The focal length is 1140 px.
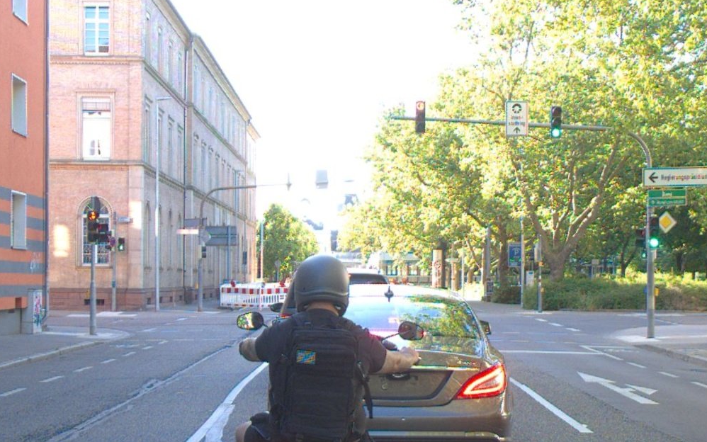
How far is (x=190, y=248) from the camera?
199ft

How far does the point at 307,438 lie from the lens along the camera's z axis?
188 inches

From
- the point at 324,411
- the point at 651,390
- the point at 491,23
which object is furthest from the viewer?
the point at 491,23

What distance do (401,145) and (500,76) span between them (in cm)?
2307

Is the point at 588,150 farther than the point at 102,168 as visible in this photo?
Yes

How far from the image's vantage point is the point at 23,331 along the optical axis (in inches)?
1167

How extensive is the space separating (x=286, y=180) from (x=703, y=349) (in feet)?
99.1

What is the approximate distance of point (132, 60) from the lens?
159 feet

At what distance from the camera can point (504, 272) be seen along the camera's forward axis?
7715 centimetres

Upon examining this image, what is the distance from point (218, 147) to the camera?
239 feet

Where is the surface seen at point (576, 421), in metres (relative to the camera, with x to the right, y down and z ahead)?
(2.40, 2.07, 12.23)

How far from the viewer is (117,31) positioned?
48.7 meters

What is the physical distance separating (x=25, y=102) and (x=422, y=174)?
48.5 metres

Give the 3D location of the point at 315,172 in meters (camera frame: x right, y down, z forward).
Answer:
(-1.73, -2.08, 52.02)

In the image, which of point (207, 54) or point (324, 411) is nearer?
point (324, 411)

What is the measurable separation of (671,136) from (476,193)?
21.0 m

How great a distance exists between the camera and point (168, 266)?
55.2 metres

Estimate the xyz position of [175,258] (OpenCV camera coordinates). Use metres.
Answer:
(-8.88, 1.83, 57.22)

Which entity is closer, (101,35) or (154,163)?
(154,163)

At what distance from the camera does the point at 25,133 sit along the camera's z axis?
1172 inches

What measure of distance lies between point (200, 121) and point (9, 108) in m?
36.7

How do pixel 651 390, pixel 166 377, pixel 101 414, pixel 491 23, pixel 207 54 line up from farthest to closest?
pixel 207 54, pixel 491 23, pixel 166 377, pixel 651 390, pixel 101 414

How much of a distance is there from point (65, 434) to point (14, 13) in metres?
19.2
